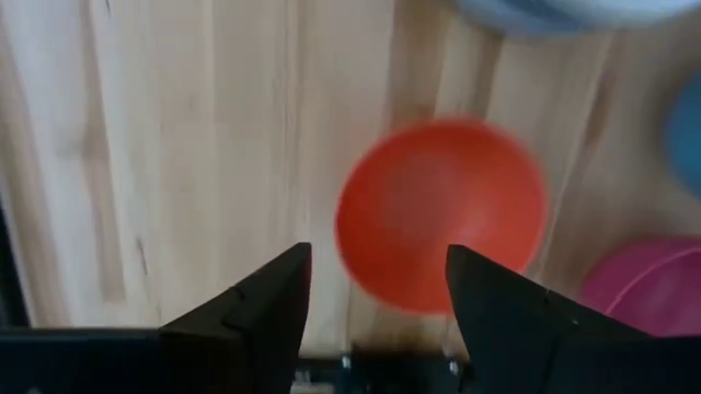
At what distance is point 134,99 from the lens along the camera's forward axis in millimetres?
282

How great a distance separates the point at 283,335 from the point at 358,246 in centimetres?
19.8

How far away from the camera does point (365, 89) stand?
0.938 ft

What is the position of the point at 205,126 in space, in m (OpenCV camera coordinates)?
(-0.121, -0.061, 0.291)

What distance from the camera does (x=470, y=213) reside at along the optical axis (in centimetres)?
30.5

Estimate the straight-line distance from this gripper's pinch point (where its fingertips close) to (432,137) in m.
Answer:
0.180

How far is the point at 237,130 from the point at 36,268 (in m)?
0.235

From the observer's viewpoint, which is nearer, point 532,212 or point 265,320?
point 265,320

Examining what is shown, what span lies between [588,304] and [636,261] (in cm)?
5.2

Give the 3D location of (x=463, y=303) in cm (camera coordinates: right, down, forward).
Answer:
(2.9, 2.7, 9.1)

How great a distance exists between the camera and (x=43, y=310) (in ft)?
1.121

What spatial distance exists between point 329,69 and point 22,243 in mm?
317

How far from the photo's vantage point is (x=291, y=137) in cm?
29.6

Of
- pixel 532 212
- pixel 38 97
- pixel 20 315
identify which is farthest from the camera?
pixel 20 315

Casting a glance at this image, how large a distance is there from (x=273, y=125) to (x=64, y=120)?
0.169 metres

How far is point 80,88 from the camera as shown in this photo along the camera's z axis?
0.277m

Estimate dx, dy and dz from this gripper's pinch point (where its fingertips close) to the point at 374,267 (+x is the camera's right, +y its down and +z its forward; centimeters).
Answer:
(0.7, 3.4, 17.1)

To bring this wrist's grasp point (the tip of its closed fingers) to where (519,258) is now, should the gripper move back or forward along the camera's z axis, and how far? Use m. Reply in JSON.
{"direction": "forward", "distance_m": 0.156}

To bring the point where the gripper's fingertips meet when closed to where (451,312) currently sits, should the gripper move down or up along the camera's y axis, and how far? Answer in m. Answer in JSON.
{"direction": "down", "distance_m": 0.068}

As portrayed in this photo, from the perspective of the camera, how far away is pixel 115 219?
314 mm

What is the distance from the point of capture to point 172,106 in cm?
28.5

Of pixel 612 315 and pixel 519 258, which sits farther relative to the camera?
pixel 612 315

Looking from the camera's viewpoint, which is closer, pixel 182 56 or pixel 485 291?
pixel 485 291

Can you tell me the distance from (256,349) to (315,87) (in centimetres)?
25.1

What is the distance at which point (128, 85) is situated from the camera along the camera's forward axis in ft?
0.913

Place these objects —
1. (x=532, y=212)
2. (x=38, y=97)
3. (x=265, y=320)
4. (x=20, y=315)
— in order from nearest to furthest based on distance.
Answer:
1. (x=265, y=320)
2. (x=532, y=212)
3. (x=38, y=97)
4. (x=20, y=315)

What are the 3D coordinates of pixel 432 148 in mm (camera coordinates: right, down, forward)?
(65, -42, 290)
